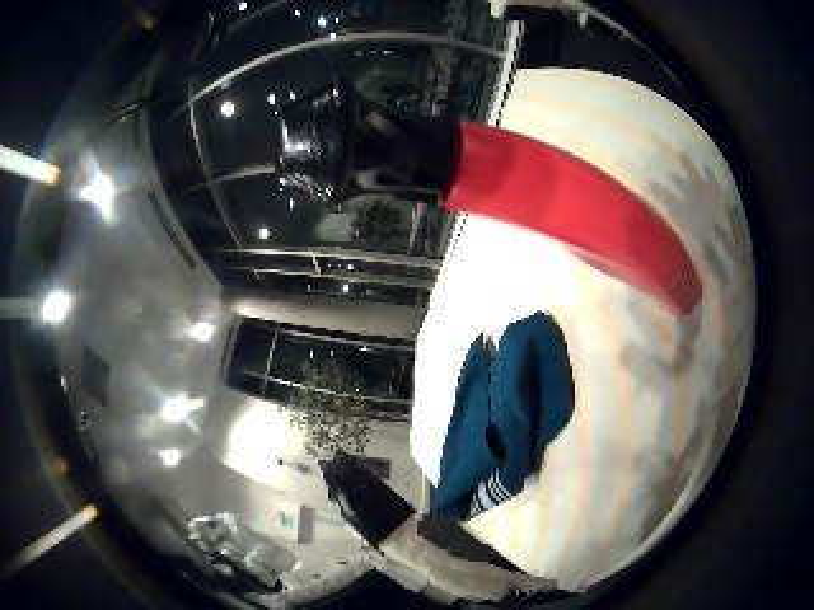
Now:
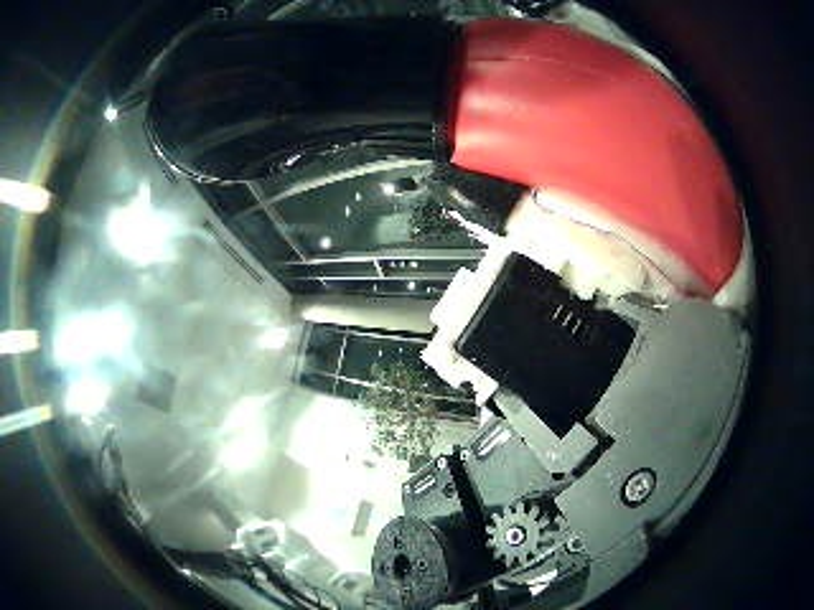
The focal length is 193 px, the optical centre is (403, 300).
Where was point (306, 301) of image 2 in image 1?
[237, 294]
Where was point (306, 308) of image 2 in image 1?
[236, 302]
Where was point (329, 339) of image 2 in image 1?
[258, 336]
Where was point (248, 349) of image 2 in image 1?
[179, 341]
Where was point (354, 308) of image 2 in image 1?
[286, 306]
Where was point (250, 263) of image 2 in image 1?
[186, 245]
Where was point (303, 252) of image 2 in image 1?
[241, 240]
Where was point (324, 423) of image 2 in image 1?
[254, 426]
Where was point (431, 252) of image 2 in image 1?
[368, 255]
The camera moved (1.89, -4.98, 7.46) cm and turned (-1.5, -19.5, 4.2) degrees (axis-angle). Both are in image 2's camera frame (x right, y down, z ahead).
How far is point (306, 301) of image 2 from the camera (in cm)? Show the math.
In image 1: (237, 294)
Lens distortion: too large to triangulate
Depth ≈ 389.1 cm
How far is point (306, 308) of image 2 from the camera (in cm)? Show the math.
In image 1: (236, 302)
Lens distortion: too large to triangulate
Depth ≈ 382.8 cm
